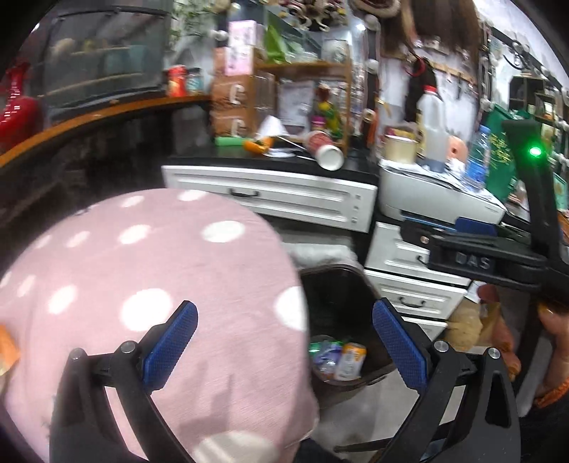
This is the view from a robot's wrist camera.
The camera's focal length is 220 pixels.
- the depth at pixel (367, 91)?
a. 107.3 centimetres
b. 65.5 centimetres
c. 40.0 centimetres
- b. 65.5 centimetres
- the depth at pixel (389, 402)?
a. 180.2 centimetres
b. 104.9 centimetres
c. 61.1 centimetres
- c. 61.1 centimetres
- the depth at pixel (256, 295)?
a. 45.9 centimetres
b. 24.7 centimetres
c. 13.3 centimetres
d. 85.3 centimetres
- b. 24.7 centimetres
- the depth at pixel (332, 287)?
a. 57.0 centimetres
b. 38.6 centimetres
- a. 57.0 centimetres
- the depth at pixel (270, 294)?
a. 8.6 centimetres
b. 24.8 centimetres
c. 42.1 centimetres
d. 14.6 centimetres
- b. 24.8 centimetres
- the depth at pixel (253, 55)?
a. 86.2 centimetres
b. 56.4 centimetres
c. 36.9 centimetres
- b. 56.4 centimetres
